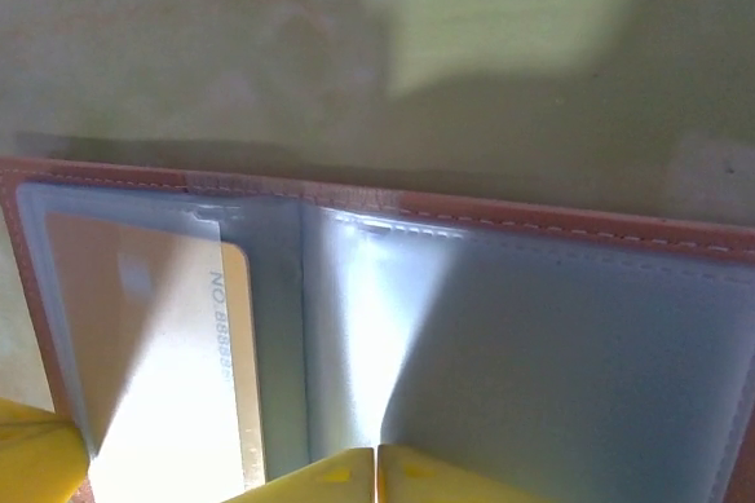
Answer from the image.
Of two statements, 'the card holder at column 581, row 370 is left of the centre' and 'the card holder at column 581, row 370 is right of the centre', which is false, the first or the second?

The first.

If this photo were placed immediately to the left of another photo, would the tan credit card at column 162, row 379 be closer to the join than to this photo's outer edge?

No.

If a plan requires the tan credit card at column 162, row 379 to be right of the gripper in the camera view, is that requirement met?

No.

